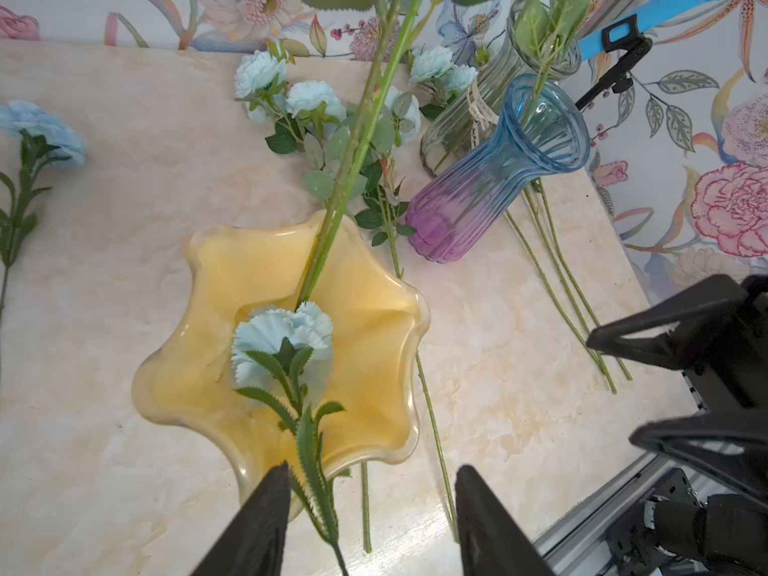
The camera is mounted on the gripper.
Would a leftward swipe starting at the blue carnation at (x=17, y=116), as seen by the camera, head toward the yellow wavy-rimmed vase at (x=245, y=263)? No.
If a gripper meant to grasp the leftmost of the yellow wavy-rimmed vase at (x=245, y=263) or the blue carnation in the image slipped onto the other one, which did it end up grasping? The yellow wavy-rimmed vase.
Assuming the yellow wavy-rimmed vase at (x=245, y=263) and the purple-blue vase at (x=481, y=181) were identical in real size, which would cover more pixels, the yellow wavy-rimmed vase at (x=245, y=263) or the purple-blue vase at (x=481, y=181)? The yellow wavy-rimmed vase.
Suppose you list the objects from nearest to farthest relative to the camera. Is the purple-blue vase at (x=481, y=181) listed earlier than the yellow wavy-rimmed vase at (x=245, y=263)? No.
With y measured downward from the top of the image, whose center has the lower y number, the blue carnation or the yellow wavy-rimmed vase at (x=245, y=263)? The blue carnation.
